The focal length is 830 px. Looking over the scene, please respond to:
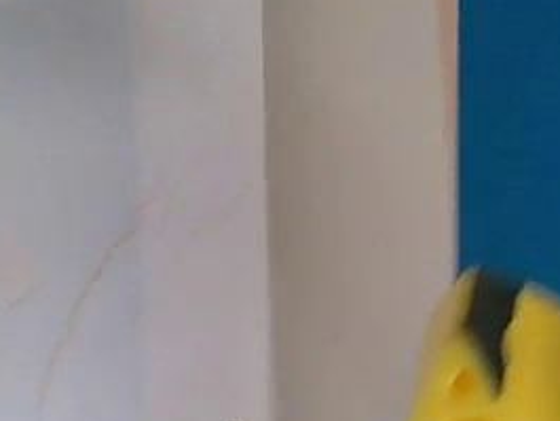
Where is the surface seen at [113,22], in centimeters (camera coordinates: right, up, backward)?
(-7.3, 8.1, -36.8)

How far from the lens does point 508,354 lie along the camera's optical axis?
0.508ft

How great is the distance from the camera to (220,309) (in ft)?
1.628

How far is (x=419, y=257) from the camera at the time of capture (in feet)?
2.007

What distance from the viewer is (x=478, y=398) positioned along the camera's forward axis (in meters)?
0.151

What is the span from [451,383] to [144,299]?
0.261 m

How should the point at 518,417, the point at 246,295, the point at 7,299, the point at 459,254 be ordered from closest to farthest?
the point at 518,417 → the point at 7,299 → the point at 246,295 → the point at 459,254

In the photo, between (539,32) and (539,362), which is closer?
(539,362)

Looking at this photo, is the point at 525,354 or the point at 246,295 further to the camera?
the point at 246,295

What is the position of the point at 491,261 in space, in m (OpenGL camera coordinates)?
(0.149, -0.037, -0.598)

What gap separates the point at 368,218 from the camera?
0.618 m

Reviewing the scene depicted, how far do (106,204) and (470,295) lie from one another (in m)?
0.234

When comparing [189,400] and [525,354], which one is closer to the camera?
[525,354]

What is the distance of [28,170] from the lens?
0.300m

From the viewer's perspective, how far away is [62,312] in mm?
320

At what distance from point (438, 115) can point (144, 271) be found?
290 mm

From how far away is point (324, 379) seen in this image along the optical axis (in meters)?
0.631

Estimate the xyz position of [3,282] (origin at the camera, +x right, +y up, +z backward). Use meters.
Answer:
(-0.097, -0.025, -0.283)

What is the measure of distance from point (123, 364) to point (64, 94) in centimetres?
12.4

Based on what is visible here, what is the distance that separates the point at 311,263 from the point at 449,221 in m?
0.104

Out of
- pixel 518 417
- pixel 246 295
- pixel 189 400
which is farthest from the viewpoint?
pixel 246 295

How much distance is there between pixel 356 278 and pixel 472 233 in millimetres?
89

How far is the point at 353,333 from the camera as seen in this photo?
624 millimetres
